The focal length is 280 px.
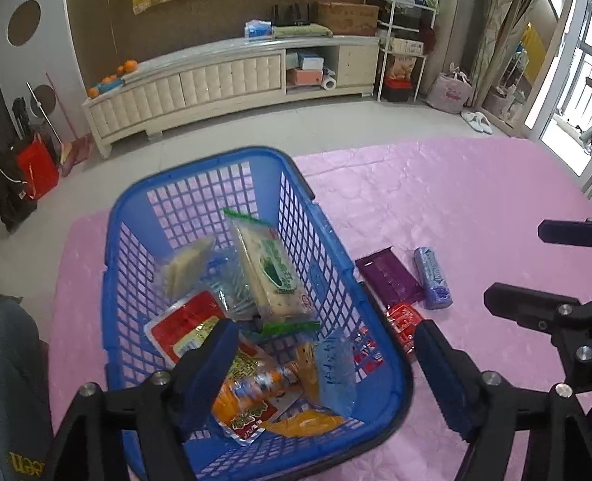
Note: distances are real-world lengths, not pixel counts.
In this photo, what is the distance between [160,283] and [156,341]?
57mm

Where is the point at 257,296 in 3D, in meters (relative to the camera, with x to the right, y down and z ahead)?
(-0.033, 0.047, 0.229)

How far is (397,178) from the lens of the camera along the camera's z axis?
1.388ft

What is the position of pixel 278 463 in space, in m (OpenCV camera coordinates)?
(-0.012, 0.112, 0.108)

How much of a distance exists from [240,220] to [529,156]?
0.708m

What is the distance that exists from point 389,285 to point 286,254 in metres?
0.124

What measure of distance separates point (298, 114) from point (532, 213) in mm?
1266

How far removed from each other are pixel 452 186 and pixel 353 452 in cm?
43.5

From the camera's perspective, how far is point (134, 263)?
0.747ft

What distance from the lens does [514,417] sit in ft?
0.150

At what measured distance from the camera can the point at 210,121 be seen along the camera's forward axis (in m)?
1.388

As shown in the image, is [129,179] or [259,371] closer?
[259,371]

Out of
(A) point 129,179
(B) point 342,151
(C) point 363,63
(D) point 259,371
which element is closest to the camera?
(D) point 259,371

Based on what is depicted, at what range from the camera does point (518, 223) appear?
0.361 m

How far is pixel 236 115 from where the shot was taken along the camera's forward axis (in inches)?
55.49

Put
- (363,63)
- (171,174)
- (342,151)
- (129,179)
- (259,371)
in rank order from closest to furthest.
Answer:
1. (259,371)
2. (171,174)
3. (342,151)
4. (129,179)
5. (363,63)

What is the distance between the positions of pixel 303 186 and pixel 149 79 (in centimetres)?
134.7

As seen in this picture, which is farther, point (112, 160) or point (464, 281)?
point (112, 160)

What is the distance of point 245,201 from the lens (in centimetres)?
28.6

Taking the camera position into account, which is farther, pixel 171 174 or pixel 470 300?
pixel 470 300

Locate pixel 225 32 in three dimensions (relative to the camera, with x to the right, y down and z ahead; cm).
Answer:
(-45.0, -121.7, 126.6)

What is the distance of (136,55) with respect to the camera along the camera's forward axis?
117.7 centimetres

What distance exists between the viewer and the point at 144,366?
0.584 feet
